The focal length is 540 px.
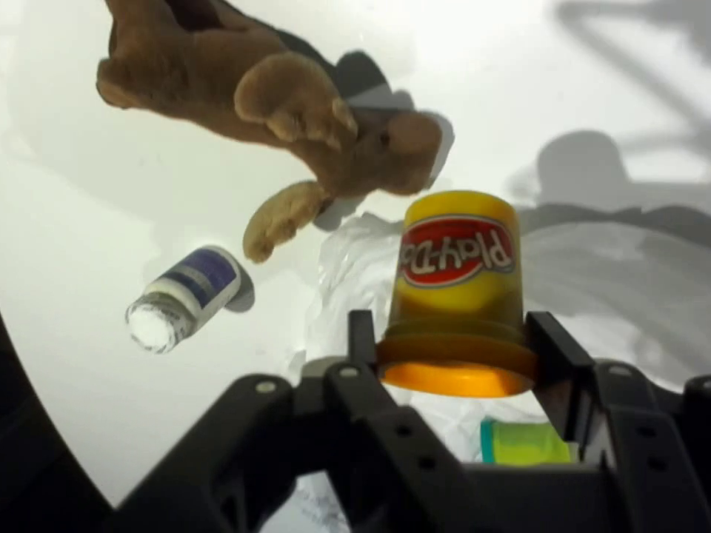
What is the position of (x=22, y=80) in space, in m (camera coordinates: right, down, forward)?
(-0.249, -0.140, 0.406)

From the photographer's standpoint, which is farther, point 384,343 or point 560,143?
point 560,143

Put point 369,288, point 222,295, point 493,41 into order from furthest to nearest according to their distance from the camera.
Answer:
1. point 222,295
2. point 369,288
3. point 493,41

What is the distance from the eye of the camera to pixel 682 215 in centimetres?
30.1

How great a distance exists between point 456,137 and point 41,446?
141.2 cm

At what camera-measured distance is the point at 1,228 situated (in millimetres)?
489

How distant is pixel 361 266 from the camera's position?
0.349 metres

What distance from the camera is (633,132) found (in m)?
0.290

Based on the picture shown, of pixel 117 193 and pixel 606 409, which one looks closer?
pixel 606 409

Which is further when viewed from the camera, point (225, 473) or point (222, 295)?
point (222, 295)

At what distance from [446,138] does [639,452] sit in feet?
0.842

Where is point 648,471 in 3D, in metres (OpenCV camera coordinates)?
(0.046, 0.032, 0.086)

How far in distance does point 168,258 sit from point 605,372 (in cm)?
37.9

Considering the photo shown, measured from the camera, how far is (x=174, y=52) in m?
0.271

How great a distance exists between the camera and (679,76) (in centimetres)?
27.2

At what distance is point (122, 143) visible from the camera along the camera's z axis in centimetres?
40.2

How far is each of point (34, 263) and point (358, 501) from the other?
1.619 feet

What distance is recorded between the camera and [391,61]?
31.4 centimetres

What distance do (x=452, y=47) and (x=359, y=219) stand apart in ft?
0.401

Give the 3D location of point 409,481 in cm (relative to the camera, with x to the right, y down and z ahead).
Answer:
(0.8, 3.3, 8.3)

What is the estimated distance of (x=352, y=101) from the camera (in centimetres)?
33.2

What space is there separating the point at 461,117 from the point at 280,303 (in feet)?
0.650

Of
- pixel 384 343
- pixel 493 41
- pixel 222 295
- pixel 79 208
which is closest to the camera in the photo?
pixel 384 343
